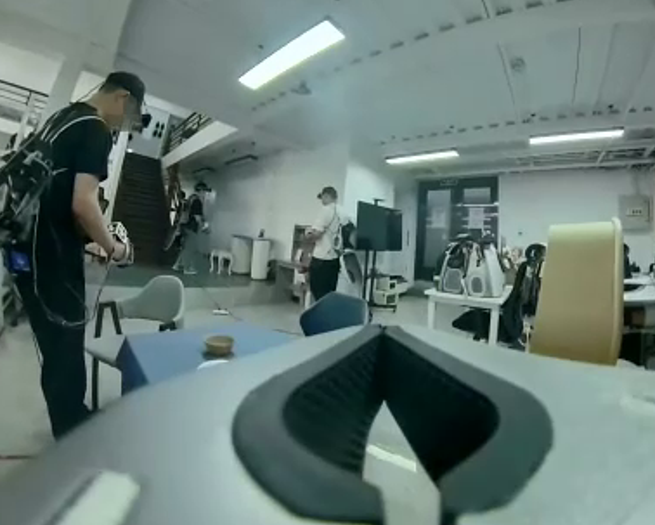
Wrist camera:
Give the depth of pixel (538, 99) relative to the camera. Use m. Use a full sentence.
Measured from the camera, pixel (538, 99) is 1.936 meters away.
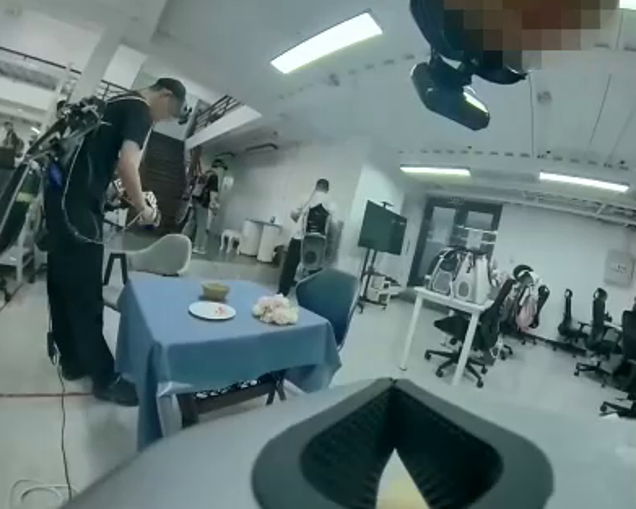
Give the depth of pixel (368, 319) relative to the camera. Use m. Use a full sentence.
Measured from the camera, pixel (368, 319) is 3.281 meters away.
